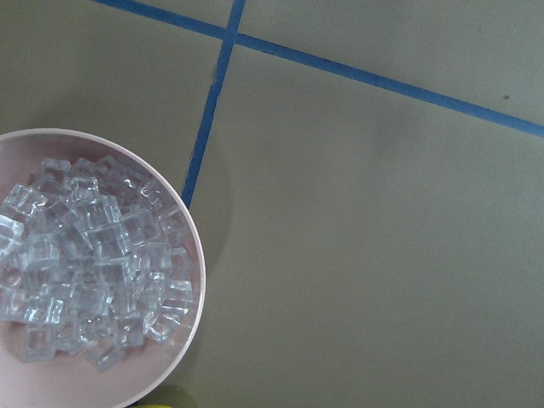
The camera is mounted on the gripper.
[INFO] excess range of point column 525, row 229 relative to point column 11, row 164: 9.1 centimetres
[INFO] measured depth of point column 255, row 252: 36.7 centimetres
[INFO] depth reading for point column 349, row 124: 36.2 centimetres
